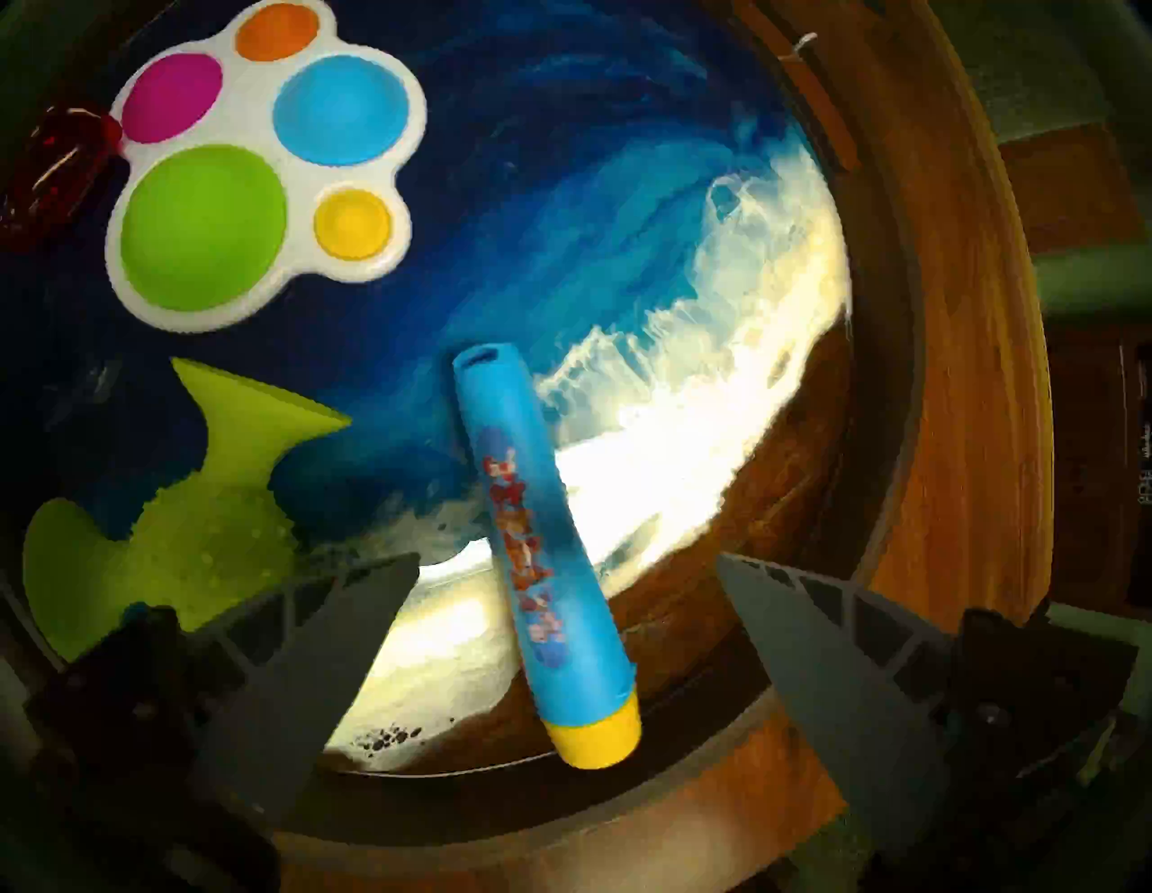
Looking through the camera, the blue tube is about 14 cm away.
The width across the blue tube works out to 3 cm.
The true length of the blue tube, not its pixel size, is 13 cm.
